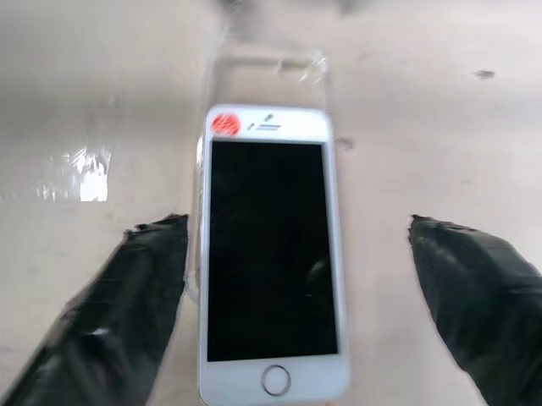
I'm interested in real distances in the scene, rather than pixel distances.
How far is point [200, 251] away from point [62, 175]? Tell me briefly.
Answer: 6.6 centimeters or so.
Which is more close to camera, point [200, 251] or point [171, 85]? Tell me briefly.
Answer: Point [200, 251], it seems.
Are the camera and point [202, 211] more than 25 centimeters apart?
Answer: No
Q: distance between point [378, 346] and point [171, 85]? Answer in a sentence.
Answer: They're about 14.1 centimeters apart.
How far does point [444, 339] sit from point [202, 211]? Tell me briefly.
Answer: Looks like 9.1 centimeters.
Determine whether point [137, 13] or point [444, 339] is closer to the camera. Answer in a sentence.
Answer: I'd say point [444, 339].
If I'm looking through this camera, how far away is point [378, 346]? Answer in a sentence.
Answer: The depth is 12.7 centimeters.
